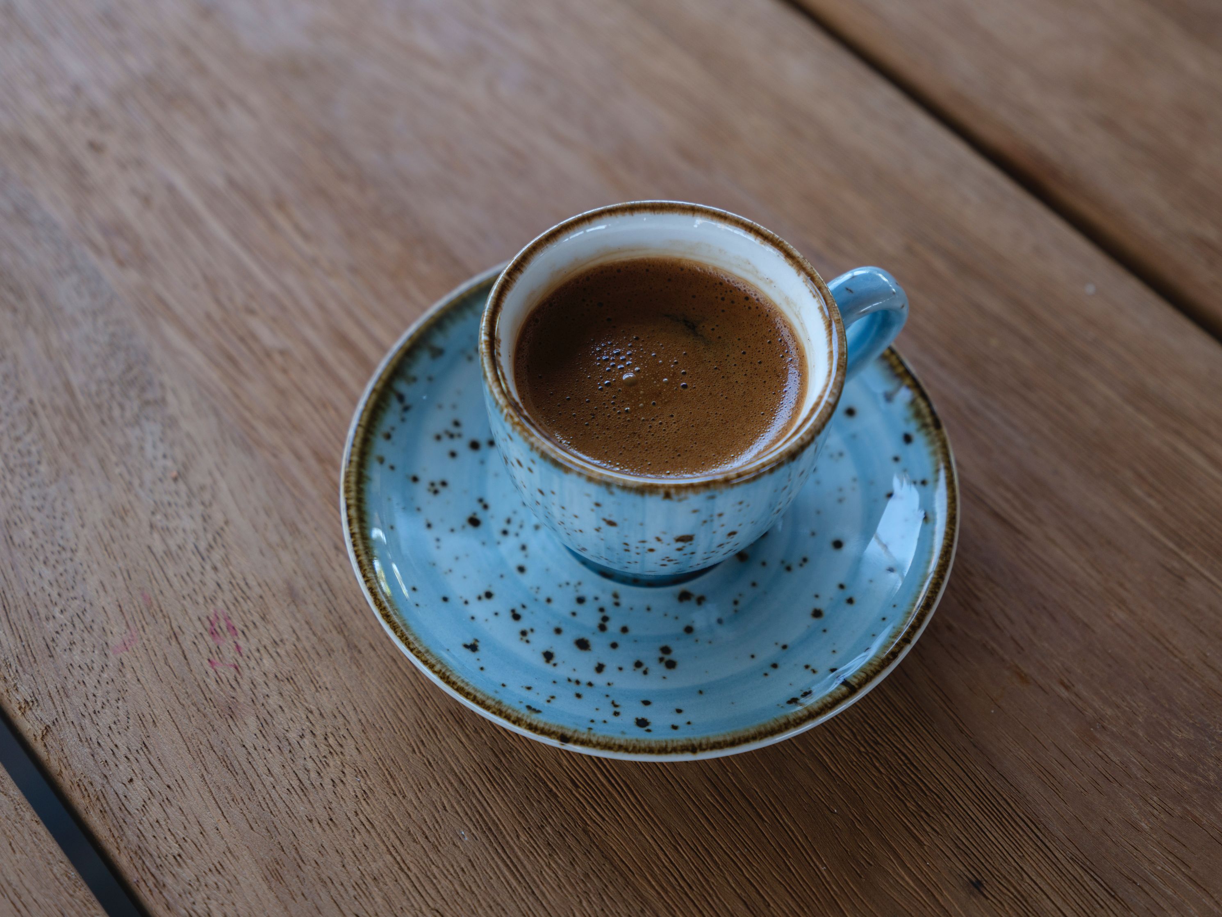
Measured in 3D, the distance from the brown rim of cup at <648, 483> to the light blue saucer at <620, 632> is 0.043 m.
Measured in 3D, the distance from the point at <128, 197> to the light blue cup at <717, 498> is 0.178 m.
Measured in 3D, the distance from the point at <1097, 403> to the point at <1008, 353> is 0.023 m.
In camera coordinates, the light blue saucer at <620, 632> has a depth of 0.231 m.
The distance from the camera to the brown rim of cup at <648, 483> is 0.200 m.
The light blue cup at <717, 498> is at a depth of 0.203 m.
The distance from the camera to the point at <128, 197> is 0.292 m.
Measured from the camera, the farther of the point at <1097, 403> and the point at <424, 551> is the point at <1097, 403>.
